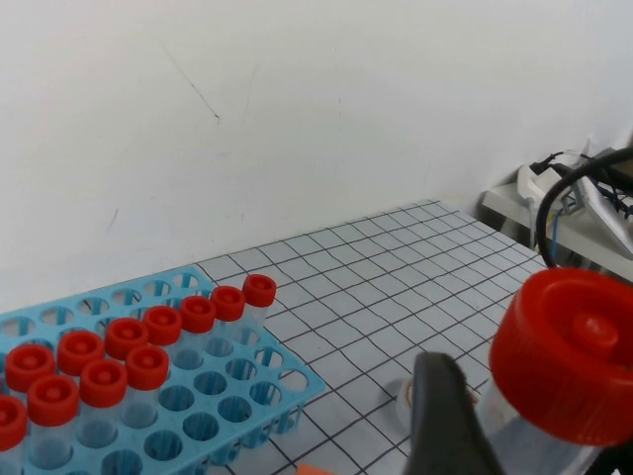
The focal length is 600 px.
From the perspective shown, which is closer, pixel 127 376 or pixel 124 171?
pixel 127 376

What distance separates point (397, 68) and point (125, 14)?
0.392m

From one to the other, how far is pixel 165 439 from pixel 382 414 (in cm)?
22.1

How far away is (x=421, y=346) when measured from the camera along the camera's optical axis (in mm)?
691

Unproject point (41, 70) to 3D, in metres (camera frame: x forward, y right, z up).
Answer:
(0.483, -0.221, 0.137)

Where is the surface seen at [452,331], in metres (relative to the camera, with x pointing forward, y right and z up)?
(0.735, 0.163, -0.108)

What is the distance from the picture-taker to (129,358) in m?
0.411

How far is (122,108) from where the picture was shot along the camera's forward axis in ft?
1.801

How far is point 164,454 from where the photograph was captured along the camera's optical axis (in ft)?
1.454

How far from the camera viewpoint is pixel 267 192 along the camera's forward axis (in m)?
0.744

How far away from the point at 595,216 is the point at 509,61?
351 millimetres

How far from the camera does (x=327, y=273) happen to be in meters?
0.780

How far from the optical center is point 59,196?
0.554m

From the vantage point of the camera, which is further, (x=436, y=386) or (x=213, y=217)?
(x=213, y=217)

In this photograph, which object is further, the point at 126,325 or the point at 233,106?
the point at 233,106

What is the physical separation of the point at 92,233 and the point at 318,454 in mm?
305

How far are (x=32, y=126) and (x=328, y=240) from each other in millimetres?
444

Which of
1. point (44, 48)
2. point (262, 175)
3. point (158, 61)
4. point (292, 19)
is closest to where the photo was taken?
point (44, 48)

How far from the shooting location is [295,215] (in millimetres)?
806

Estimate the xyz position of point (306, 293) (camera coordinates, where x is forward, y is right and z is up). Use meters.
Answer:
(0.727, -0.015, -0.062)

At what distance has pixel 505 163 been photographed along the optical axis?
1183 millimetres

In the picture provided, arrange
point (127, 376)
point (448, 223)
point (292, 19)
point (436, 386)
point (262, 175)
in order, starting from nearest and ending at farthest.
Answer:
point (436, 386) → point (127, 376) → point (292, 19) → point (262, 175) → point (448, 223)

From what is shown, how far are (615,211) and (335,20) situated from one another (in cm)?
73.3
